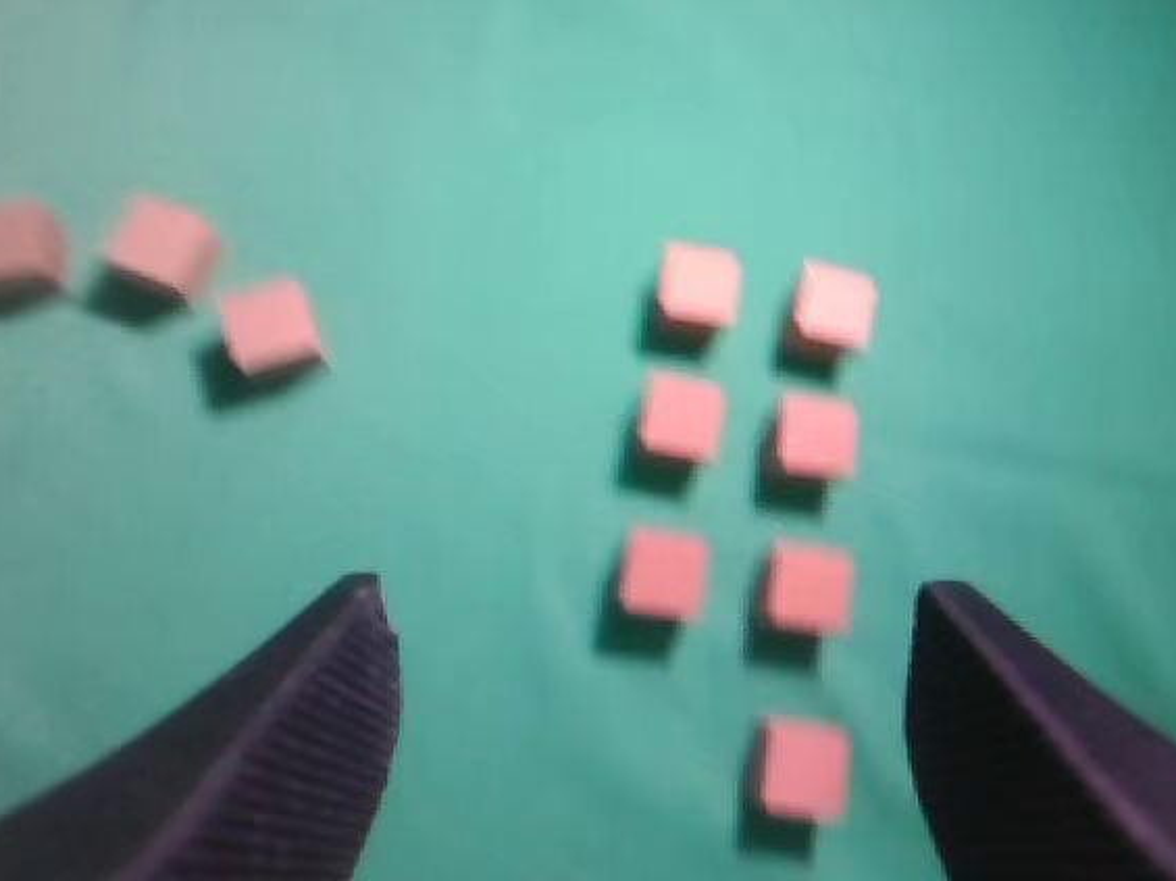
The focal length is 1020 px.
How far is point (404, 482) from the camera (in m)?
0.404
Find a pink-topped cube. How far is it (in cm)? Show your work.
Pixel: (683, 413)
Endpoints: (674, 459), (691, 376)
Size in the image = √((691 - 674)² + (459 - 376)²) = 85 px
True size ≈ 3.4 cm
Depth = focal length · true size / size in the image = 1020 · 3.4 / 85 = 40.8 cm
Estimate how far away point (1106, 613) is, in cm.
42.9
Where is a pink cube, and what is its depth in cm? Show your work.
Pixel: (665, 569)
Endpoints: (658, 617), (672, 532)
Size in the image = √((672 - 658)² + (617 - 532)²) = 86 px
True size ≈ 3.1 cm
Depth = focal length · true size / size in the image = 1020 · 3.1 / 86 = 36.8 cm
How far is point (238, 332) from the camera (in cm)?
38.9
